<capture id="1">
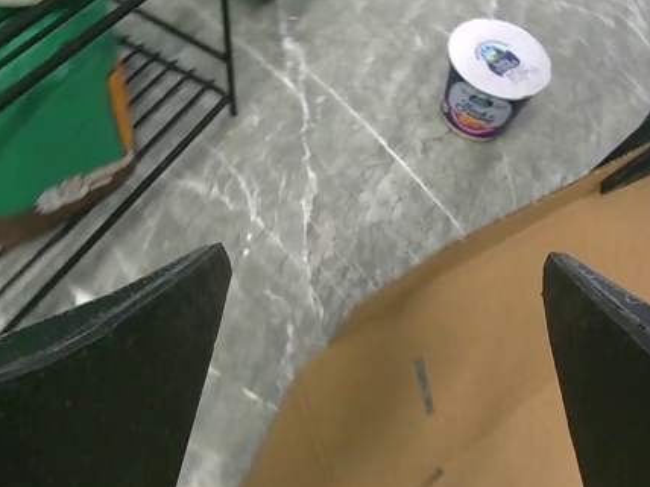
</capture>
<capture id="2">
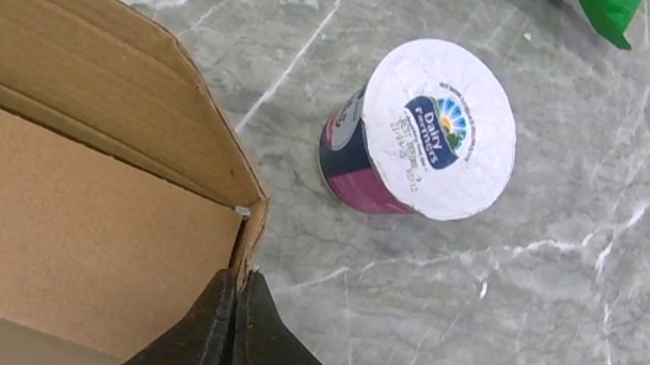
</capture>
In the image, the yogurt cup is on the right.
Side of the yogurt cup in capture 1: right.
